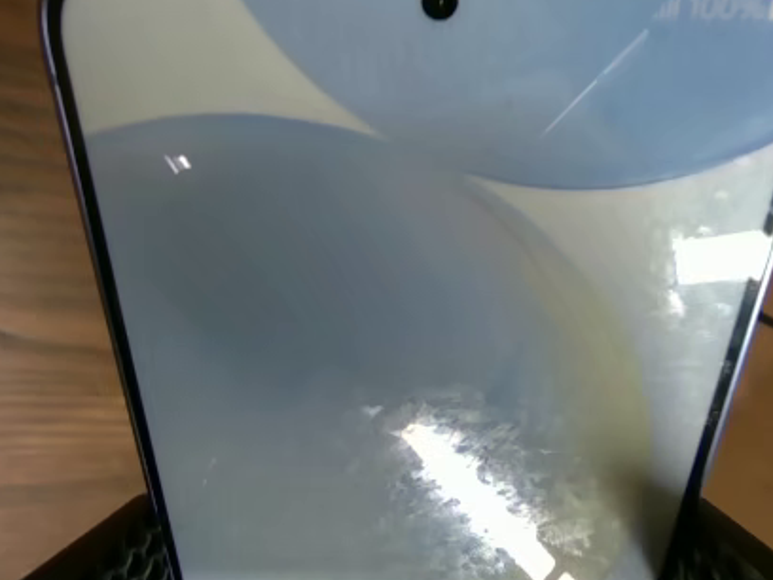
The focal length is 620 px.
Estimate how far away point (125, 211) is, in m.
0.066
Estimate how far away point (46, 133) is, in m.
0.155
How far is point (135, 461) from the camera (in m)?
0.237
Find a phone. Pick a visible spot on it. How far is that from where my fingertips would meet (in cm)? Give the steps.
Where the fingertips would meet: at (395, 532), depth ~ 9.5 cm
Phone: at (440, 177), depth ~ 6.3 cm
Forward = object depth - fingertip depth = 6.3 - 9.5 = -3.2 cm
Right of the fingertips ~ 0.5 cm
Down from the fingertips ~ -4.8 cm
Total distance = sqrt(forward**2 + right**2 + down**2) = sqrt((-3.2)**2 + 0.5**2 + (-4.8)**2) = 5.8 cm
